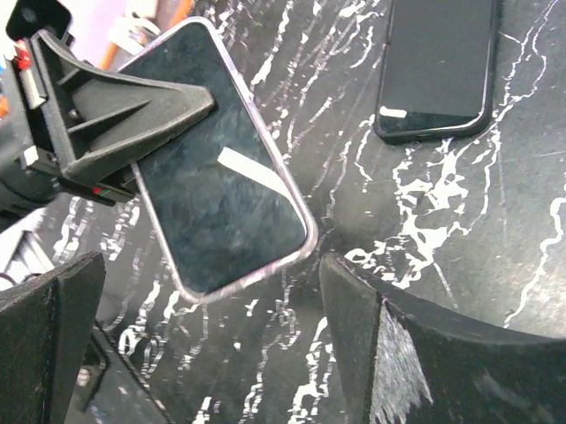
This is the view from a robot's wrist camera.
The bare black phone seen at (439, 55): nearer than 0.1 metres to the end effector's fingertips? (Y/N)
N
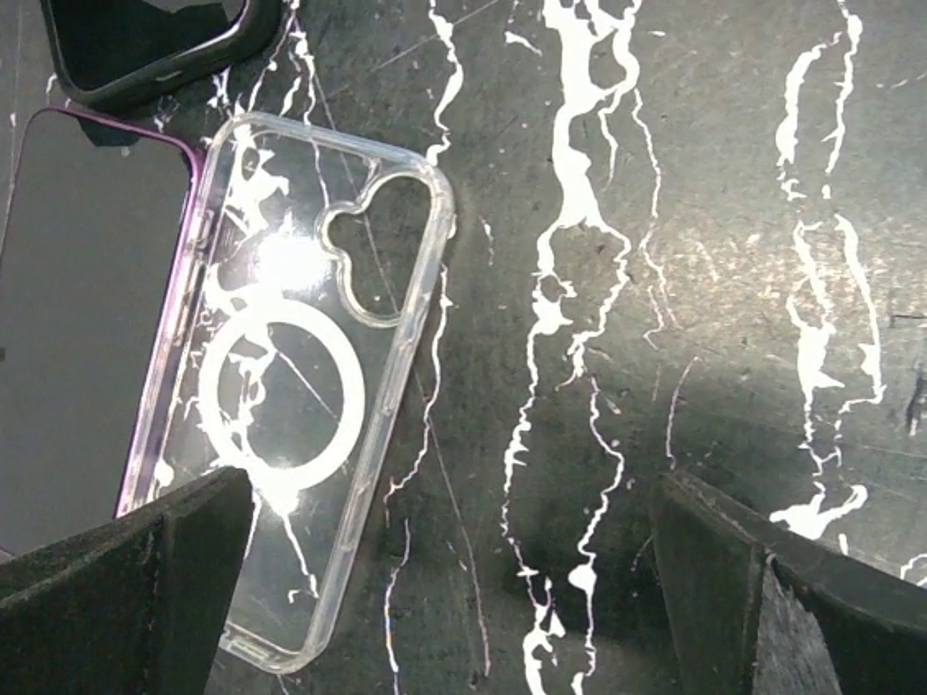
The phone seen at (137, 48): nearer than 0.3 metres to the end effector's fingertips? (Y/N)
Y
